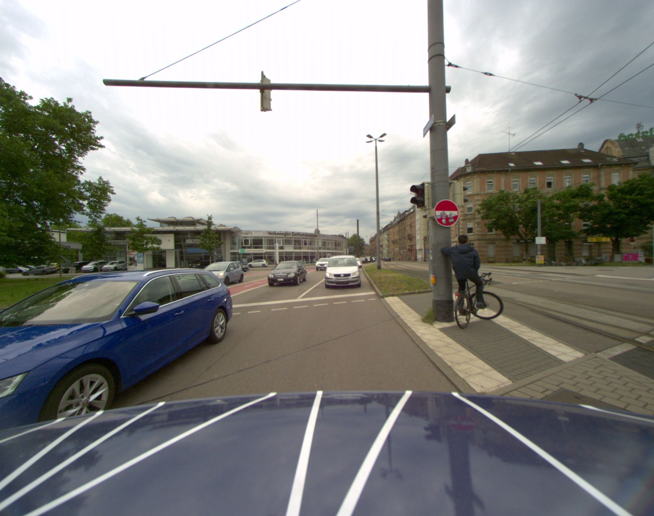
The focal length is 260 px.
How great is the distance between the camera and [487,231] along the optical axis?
44408 millimetres

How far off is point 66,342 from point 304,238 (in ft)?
190

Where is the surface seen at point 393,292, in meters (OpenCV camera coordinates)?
(2.73, 1.41, 10.91)

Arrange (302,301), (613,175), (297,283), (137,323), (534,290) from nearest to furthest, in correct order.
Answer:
(137,323), (302,301), (534,290), (297,283), (613,175)

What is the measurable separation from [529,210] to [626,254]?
18.9 m

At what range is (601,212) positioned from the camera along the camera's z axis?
35.1 meters

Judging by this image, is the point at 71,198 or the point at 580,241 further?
the point at 580,241

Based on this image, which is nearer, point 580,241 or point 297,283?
point 297,283

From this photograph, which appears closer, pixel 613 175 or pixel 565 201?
pixel 565 201

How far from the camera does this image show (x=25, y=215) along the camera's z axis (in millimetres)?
20738

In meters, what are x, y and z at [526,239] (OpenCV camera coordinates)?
(27.70, -2.56, 37.39)

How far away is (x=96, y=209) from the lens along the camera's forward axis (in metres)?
24.7

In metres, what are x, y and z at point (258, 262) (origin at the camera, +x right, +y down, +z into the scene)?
(-13.06, 0.98, 49.65)

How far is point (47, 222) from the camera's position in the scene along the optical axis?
1067 inches

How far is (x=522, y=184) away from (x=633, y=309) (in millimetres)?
45475

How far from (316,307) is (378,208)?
70.5ft

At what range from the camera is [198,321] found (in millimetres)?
4263

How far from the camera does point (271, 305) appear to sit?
9462mm

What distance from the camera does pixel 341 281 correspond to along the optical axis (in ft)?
42.2

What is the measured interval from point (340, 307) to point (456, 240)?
153 feet

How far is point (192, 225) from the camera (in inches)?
2164

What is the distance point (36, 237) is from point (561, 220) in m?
68.1

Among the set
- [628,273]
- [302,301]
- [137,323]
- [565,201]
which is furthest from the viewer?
[565,201]
